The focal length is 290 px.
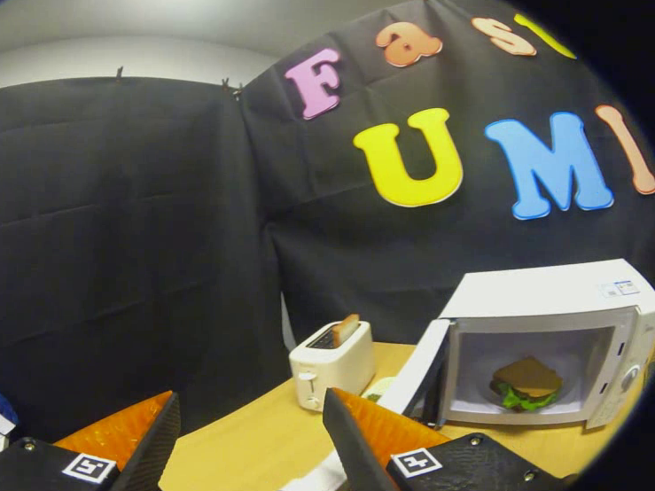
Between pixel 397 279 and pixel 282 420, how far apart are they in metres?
0.573

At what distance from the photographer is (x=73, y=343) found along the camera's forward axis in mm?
500

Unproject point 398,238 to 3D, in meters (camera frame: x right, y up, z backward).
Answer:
(0.219, 0.027, -0.874)

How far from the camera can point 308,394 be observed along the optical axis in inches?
20.09

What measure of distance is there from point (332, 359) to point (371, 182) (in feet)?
2.092

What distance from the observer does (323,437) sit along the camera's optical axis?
42.1cm

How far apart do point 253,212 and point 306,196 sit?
21.2 centimetres

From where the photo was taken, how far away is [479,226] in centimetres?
72.6

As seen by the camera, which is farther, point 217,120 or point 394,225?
point 217,120

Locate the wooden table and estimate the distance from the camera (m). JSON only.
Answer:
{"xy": [244, 470], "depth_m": 0.330}

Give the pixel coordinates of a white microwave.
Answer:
(549, 306)

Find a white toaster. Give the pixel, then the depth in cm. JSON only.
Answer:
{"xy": [332, 363], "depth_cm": 48.8}

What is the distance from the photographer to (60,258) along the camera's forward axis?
0.524 meters

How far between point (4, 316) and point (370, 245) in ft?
3.634

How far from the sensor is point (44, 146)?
1.667ft

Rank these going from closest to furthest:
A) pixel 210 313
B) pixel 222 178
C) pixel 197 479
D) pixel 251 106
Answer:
pixel 197 479 < pixel 210 313 < pixel 222 178 < pixel 251 106

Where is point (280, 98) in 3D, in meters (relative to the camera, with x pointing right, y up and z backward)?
(-0.149, 0.716, -1.074)

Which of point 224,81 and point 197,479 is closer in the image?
point 197,479

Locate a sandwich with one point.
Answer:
[526,384]

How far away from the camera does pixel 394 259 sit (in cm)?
88.6

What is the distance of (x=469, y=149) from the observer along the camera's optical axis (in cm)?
70.3
